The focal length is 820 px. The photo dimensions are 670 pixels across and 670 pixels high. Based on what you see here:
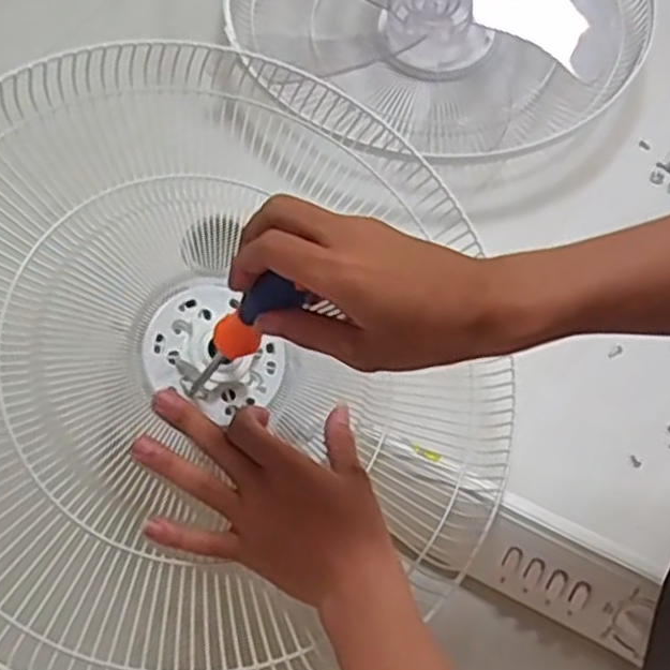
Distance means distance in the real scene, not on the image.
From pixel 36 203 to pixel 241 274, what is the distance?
20.6cm

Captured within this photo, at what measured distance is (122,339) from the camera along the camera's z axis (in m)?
0.574

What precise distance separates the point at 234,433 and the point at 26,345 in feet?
0.466

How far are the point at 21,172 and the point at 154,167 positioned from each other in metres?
0.213

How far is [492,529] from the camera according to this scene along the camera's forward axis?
618 mm

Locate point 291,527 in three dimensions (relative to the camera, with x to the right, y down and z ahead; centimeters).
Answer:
(-2.6, 11.8, 52.5)

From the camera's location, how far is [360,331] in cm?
42.3

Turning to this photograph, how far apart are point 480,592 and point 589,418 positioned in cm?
17.5

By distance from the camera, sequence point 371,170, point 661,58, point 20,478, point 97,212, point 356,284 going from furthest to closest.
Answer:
point 661,58 → point 371,170 → point 97,212 → point 20,478 → point 356,284

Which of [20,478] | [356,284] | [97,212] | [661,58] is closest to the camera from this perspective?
[356,284]

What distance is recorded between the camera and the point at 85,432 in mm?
546

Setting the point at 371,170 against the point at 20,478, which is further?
the point at 371,170

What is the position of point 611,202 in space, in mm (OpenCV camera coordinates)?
(286, -137, 824)

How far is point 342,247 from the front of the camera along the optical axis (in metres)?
0.413

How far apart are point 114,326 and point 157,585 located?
6.68 inches

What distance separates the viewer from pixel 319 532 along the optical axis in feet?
1.700

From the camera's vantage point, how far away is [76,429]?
54.4cm

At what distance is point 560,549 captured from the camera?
60.6 centimetres

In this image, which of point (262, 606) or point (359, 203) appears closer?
point (262, 606)

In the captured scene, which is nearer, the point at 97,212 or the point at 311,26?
the point at 97,212

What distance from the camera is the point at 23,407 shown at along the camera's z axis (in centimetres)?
53.4

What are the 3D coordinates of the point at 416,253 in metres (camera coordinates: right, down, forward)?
(0.043, -0.043, 0.428)

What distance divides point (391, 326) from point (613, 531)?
1.174 feet
